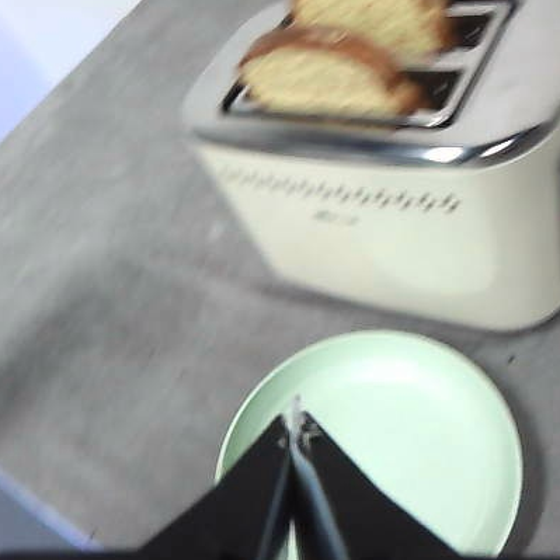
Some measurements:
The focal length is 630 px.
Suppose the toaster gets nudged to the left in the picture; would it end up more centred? yes
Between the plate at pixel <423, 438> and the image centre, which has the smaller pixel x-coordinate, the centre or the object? the centre
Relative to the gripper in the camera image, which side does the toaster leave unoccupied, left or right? left
